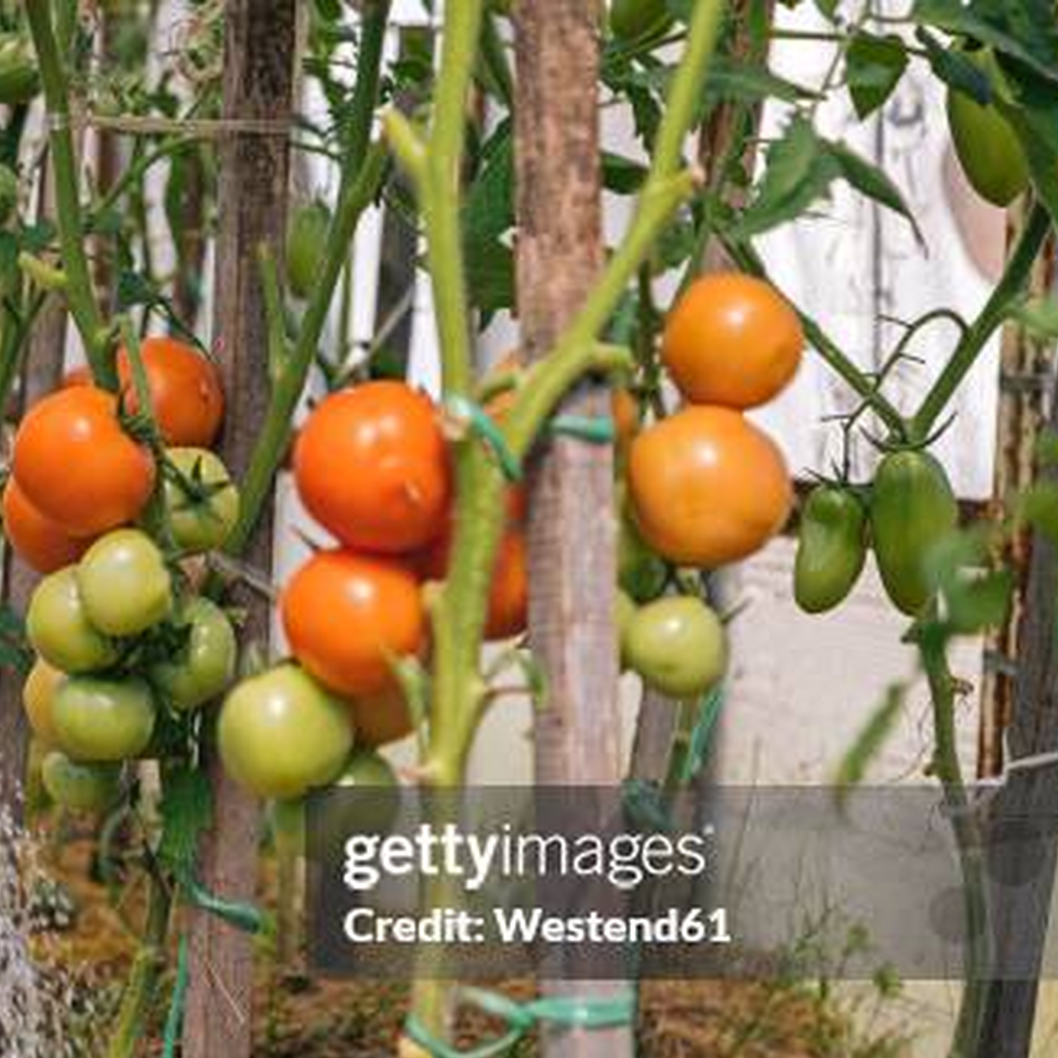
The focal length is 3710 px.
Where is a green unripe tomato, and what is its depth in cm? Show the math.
Pixel: (910, 524)
Edges: (907, 615), (913, 452)
Apparent size = sqrt((913 - 907)^2 + (615 - 452)^2) = 163 px
Physical size: about 7.2 cm
Depth = focal length * physical size / apparent size = 3710 * 7.2 / 163 = 163.9 cm
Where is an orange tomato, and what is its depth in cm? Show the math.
Pixel: (374, 468)
Edges: (348, 387), (407, 550)
Apparent size = sqrt((407 - 348)^2 + (550 - 387)^2) = 173 px
Physical size: about 6.8 cm
Depth = focal length * physical size / apparent size = 3710 * 6.8 / 173 = 145.8 cm
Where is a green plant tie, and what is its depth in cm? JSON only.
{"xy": [173, 1033], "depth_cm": 178.4}
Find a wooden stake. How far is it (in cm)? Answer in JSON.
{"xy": [1027, 848], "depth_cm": 180.3}
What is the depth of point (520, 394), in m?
1.44
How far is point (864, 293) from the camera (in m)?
2.19
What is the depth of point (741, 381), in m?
1.46
